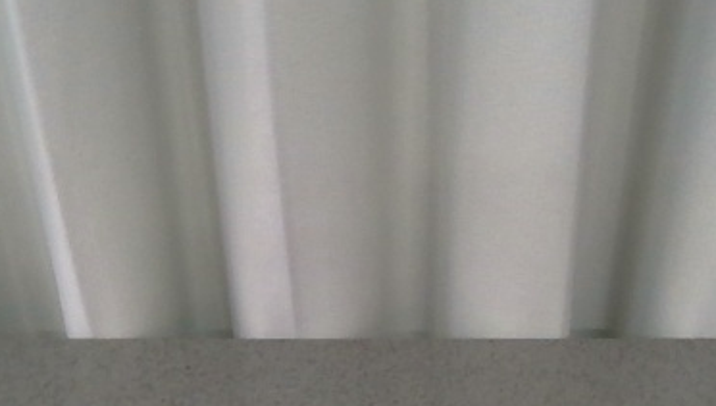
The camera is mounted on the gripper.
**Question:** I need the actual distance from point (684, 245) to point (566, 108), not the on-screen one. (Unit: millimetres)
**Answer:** 147

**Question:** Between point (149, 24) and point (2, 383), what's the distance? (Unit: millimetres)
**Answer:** 276

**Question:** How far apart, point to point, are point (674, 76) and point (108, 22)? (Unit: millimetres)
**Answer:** 390

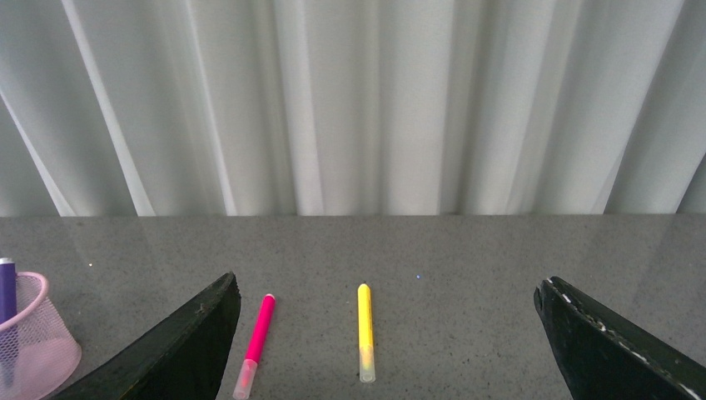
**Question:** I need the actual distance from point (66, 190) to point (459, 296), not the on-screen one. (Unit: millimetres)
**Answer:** 698

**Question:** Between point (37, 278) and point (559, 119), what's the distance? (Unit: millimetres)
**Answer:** 748

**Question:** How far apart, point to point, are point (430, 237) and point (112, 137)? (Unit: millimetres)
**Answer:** 551

